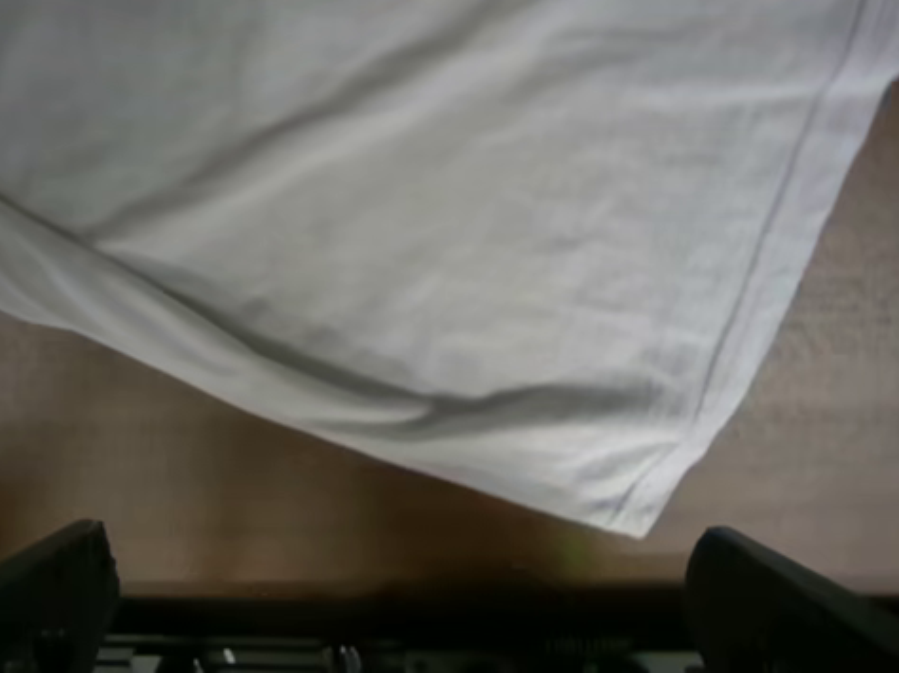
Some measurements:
> Lateral offset, tool tip to the cloth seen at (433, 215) in millimeters?
Estimate: 12 millimeters right.
> you need to point at the cloth - up or down in your camera picture?
Up, in its own frame.
> At what distance from the camera does the cloth appear in millimeters?
It's 238 millimeters away.
